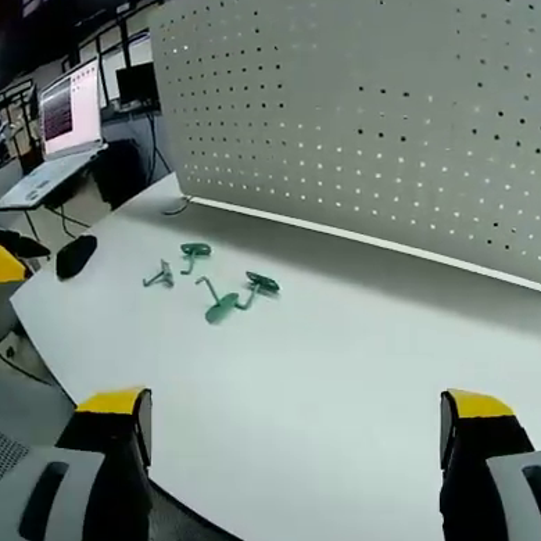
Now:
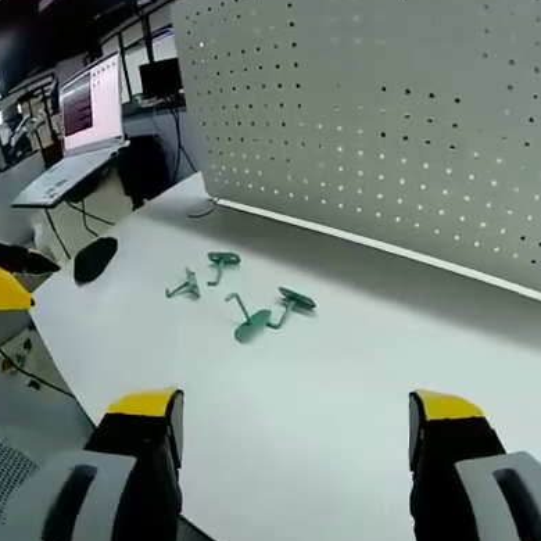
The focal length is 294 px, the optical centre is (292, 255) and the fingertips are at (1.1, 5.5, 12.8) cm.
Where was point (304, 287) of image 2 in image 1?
[272, 273]
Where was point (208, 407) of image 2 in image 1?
[184, 388]
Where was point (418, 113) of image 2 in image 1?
[392, 111]
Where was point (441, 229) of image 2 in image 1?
[416, 219]
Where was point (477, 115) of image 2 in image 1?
[448, 112]
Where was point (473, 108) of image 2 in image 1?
[444, 106]
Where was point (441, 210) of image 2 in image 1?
[416, 201]
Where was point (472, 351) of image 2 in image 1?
[440, 329]
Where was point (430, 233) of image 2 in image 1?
[406, 224]
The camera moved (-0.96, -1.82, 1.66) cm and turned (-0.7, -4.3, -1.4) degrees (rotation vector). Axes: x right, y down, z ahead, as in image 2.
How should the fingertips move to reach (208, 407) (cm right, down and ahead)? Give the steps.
Match in image 1: (184, 388)
Lens distortion: too large to triangulate
Depth ≈ 23.0 cm
Right of the camera ≈ -7.5 cm
Down from the camera ≈ 13.5 cm
Offset = (right, down, depth) - fingertips = (-7.5, 13.5, 23.0) - (1.1, 5.5, 12.8) = (-8.6, 8.0, 10.2) cm
Between the fingers? no
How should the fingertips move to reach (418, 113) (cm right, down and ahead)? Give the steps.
Match in image 1: (392, 111)
Lens distortion: too large to triangulate
Depth ≈ 25.1 cm
Right of the camera ≈ 12.6 cm
Down from the camera ≈ -14.4 cm
Offset = (right, down, depth) - fingertips = (12.6, -14.4, 25.1) - (1.1, 5.5, 12.8) = (11.5, -19.9, 12.3) cm
Between the fingers? no
